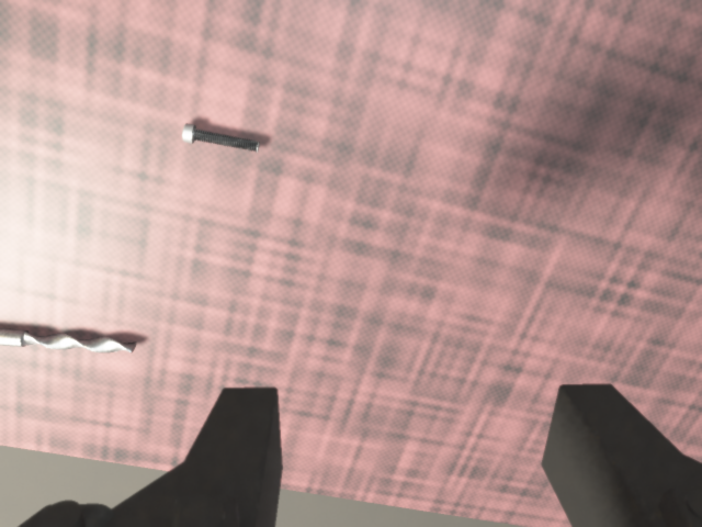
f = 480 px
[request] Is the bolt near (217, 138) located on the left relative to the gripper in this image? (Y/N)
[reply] Y
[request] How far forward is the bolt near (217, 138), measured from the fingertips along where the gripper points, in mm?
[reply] 61 millimetres
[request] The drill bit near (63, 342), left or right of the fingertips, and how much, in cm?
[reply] 9.3 centimetres to the left
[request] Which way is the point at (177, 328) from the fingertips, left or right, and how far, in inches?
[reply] 2.4 inches to the left
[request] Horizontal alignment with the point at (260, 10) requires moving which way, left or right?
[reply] Left
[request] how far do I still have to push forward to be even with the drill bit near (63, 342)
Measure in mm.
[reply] 60 millimetres
